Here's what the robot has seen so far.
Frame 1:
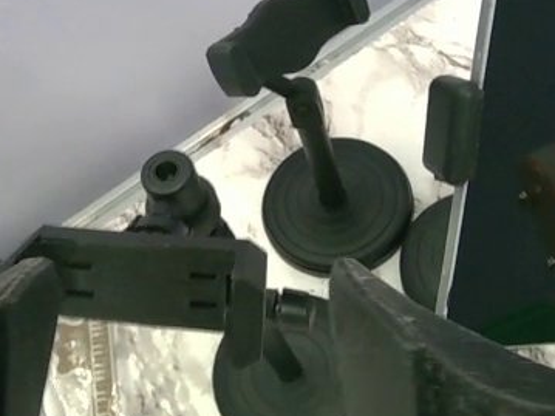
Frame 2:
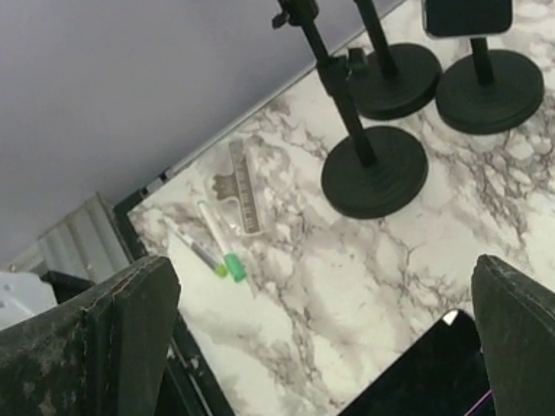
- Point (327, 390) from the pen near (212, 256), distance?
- 8.0 inches
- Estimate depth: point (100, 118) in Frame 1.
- 19.7 inches
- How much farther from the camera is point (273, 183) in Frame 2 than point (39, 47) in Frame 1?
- 8.8 inches
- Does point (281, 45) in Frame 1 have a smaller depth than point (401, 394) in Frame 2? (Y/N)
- Y
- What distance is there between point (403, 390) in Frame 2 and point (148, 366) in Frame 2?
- 13.9 inches
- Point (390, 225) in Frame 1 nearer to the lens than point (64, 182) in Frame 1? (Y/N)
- Y
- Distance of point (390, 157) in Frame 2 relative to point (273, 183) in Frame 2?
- 5.6 inches
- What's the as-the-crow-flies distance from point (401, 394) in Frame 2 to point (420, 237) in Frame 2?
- 5.9 inches
